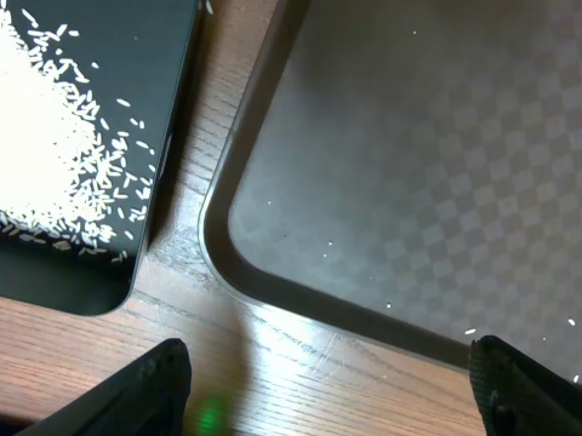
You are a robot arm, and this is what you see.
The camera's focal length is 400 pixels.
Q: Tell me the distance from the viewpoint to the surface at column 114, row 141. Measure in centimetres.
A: 22.5
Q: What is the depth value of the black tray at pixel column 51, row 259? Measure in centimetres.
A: 24.6
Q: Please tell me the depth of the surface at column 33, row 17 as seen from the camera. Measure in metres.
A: 0.205
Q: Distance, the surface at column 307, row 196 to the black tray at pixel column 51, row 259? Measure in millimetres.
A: 156
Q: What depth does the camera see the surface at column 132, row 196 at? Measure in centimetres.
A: 23.6
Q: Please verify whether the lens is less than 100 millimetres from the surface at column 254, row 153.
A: nope
